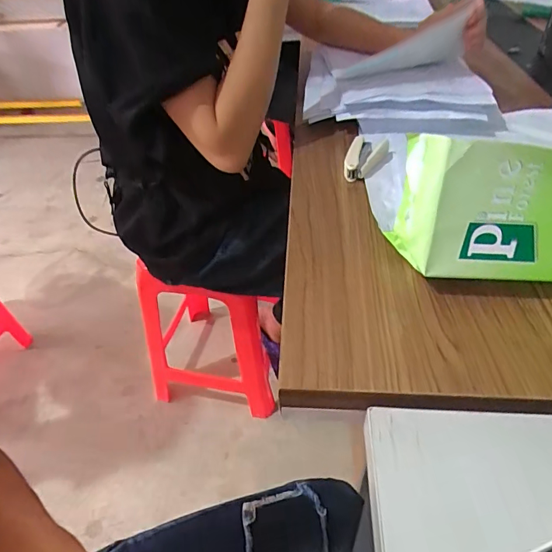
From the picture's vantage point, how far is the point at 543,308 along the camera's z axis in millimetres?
389

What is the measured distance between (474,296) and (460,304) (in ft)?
0.062

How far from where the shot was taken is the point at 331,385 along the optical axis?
0.331 m

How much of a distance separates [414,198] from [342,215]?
0.466 ft

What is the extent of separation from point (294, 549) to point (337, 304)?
0.883 feet

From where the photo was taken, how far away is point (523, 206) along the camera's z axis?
0.350 m

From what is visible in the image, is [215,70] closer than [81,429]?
Yes

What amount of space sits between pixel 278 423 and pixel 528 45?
1.255 m

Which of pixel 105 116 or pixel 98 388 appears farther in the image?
pixel 98 388

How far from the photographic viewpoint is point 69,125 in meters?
2.527

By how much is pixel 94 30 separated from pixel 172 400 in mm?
954

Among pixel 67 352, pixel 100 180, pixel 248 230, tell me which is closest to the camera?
pixel 248 230

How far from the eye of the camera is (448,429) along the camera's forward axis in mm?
307

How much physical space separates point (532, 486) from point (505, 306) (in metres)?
0.154

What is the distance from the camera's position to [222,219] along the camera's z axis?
73.7 centimetres

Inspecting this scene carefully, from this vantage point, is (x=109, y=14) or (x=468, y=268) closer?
(x=468, y=268)

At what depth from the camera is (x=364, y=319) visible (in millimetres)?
382

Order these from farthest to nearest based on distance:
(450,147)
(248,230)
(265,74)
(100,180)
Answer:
1. (100,180)
2. (248,230)
3. (265,74)
4. (450,147)

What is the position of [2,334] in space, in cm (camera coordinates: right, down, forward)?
(-80.8, 17.1, 130.3)

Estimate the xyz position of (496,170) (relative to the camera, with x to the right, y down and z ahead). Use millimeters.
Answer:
(168, -80, 336)

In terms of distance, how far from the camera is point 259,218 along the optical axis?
2.383ft

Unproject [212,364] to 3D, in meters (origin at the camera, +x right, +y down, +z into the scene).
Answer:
(-0.187, 0.261, 1.297)

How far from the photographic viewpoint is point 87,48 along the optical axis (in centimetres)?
51.3
